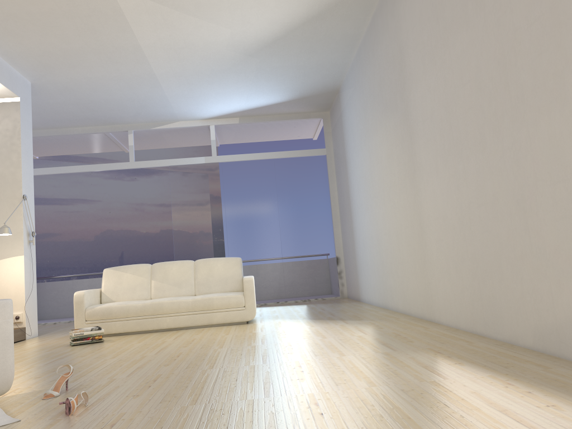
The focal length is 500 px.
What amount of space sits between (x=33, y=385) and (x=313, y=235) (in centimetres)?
654

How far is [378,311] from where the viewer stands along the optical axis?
612 centimetres

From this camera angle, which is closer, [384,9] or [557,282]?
[557,282]

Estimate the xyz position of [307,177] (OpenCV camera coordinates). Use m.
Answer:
(0.41, -0.70, 9.47)

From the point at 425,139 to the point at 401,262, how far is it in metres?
1.62

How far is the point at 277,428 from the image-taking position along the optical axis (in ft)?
6.33

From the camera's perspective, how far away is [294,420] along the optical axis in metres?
2.01

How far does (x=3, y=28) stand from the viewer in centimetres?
559

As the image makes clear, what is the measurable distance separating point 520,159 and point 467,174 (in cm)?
74

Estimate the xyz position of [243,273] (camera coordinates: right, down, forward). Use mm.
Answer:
(-783, 1105, 9198)

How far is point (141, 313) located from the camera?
5931mm

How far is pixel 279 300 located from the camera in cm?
917

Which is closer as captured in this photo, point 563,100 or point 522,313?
point 563,100

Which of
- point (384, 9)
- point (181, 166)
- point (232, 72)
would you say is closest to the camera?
point (384, 9)

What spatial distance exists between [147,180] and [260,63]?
8766 mm

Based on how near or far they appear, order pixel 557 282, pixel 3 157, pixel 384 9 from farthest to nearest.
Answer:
1. pixel 3 157
2. pixel 384 9
3. pixel 557 282

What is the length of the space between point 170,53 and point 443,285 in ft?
15.1

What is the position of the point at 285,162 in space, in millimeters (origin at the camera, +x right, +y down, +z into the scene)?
(-5, -1000, 9486)

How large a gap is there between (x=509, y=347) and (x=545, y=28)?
190 cm

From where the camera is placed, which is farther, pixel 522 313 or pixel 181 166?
pixel 181 166

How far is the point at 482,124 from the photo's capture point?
135 inches

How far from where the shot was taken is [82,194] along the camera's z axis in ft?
44.4

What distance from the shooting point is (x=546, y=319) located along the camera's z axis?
283 cm
